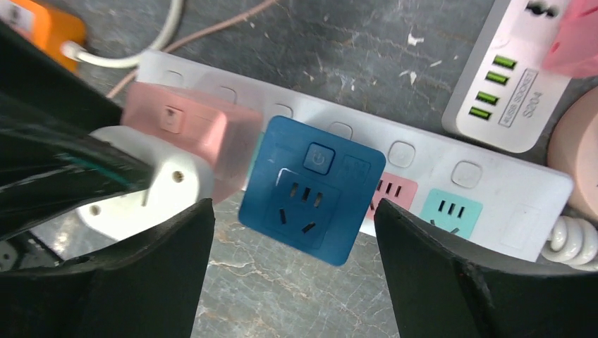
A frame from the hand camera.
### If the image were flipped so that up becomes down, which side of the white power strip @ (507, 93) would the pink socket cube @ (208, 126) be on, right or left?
Left

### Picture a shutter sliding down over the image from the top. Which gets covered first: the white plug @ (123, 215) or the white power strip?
The white power strip

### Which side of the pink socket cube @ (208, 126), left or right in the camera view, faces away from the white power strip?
Left

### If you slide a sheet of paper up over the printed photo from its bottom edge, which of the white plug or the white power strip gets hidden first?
The white plug

